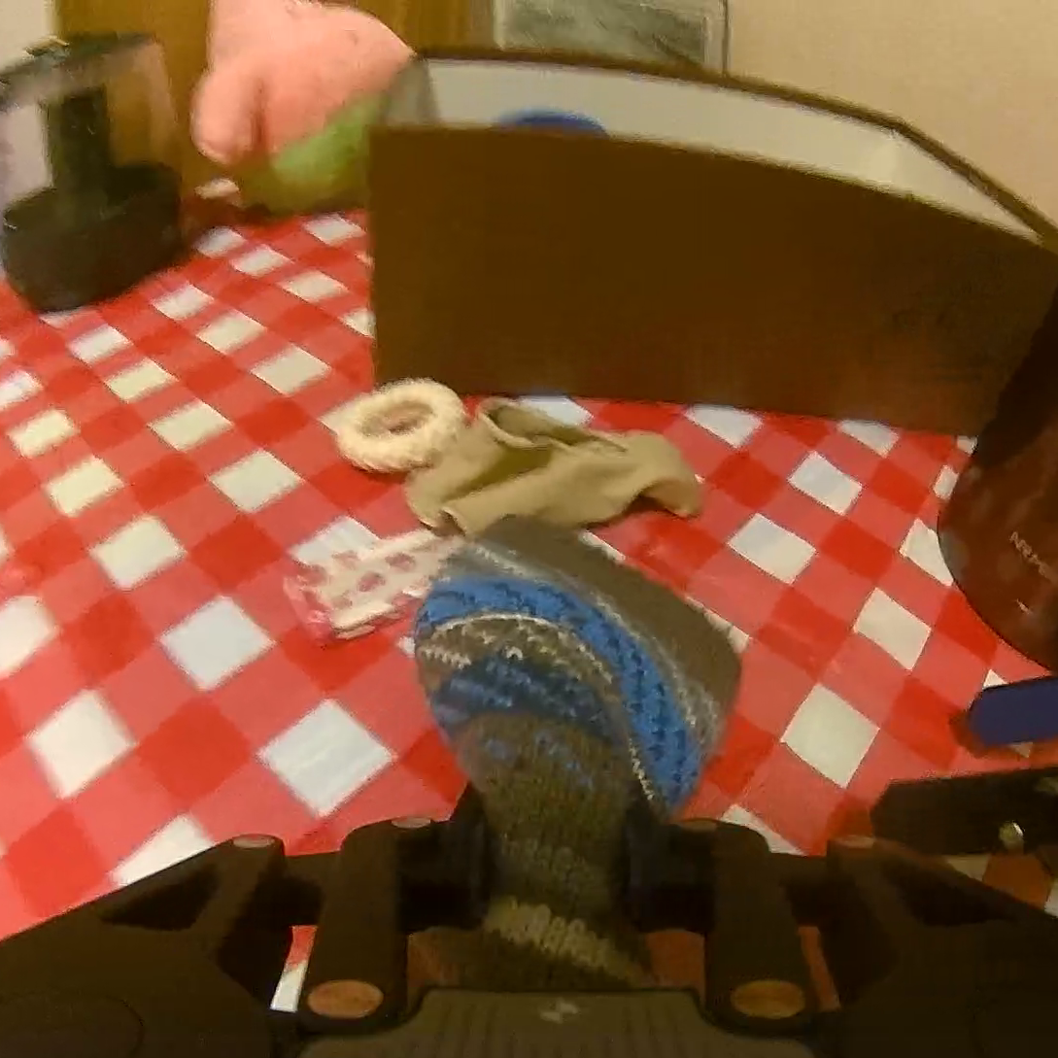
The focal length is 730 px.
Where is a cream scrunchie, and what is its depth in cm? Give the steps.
Location: (403, 423)
Edges: (339, 450), (462, 406)
Size in the image = sqrt((462 - 339)^2 + (450 - 406)^2) = 131 px
Physical size ≈ 4.9 cm
Depth = focal length * physical size / size in the image = 730 * 4.9 / 131 = 27.3 cm
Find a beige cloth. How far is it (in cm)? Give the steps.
Location: (559, 476)
Edges: (406, 476), (680, 454)
Size in the image = sqrt((680 - 406)^2 + (476 - 454)^2) = 275 px
Physical size ≈ 10.1 cm
Depth = focal length * physical size / size in the image = 730 * 10.1 / 275 = 26.8 cm
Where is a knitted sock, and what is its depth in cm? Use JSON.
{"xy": [578, 670], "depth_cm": 15.4}
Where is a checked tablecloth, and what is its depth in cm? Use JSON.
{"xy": [44, 583], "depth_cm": 21.0}
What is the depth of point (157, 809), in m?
0.171
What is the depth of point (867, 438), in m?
0.314
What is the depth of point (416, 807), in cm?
18.4
